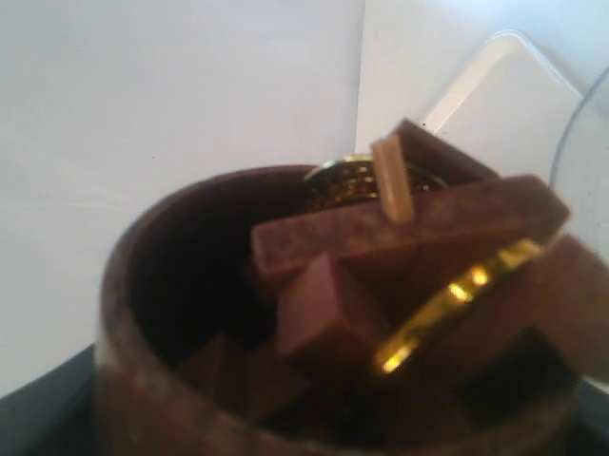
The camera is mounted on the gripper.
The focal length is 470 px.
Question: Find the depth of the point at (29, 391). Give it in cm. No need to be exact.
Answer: 7

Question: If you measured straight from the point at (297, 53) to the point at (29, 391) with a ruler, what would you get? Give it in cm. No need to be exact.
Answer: 52

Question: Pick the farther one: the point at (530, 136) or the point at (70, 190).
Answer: point at (70, 190)

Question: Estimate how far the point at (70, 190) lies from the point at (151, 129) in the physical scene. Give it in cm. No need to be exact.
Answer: 9

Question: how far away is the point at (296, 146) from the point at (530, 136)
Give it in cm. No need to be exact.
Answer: 25

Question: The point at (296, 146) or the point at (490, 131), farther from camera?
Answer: point at (296, 146)

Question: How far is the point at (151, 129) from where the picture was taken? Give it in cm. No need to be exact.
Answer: 44

